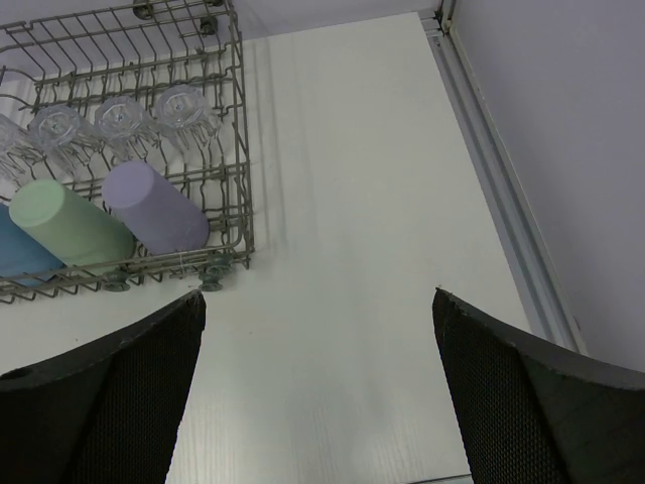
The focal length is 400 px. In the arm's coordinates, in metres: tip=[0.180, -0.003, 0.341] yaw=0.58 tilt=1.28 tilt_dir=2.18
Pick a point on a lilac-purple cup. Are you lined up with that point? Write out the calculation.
Lilac-purple cup: pixel (168, 224)
Where the gripper would land, going straight down: (345, 378)
Offset right in the image ≈ -0.197 m
Offset up in the image ≈ 0.164 m
Image right, in the arm's axes = (cos(yaw), sin(yaw)) = (cos(0.58), sin(0.58)) = (0.836, 0.548)
Image up, in the arm's axes = (-sin(yaw), cos(yaw)) = (-0.548, 0.836)
Move = offset right * image right + offset up * image up = -0.197 * (0.836, 0.548) + 0.164 * (-0.548, 0.836) = (-0.255, 0.029) m
Target = tip + move = (0.180, -0.003) + (-0.255, 0.029) = (-0.075, 0.026) m
Distance to move = sqrt((-0.255)^2 + 0.029^2) = 0.257 m
Lined up (within 0.02 m)? 0.257 >= 0.02, so no
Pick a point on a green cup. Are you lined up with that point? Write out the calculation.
Green cup: pixel (63, 222)
Where the gripper would land, going straight down: (345, 378)
Offset right in the image ≈ -0.295 m
Offset up in the image ≈ 0.150 m
Image right, in the arm's axes = (cos(yaw), sin(yaw)) = (cos(0.58), sin(0.58)) = (0.836, 0.548)
Image up, in the arm's axes = (-sin(yaw), cos(yaw)) = (-0.548, 0.836)
Move = offset right * image right + offset up * image up = -0.295 * (0.836, 0.548) + 0.150 * (-0.548, 0.836) = (-0.329, -0.036) m
Target = tip + move = (0.180, -0.003) + (-0.329, -0.036) = (-0.149, -0.039) m
Distance to move = sqrt((-0.329)^2 + (-0.036)^2) = 0.331 m
Lined up (within 0.02 m)? 0.331 >= 0.02, so no
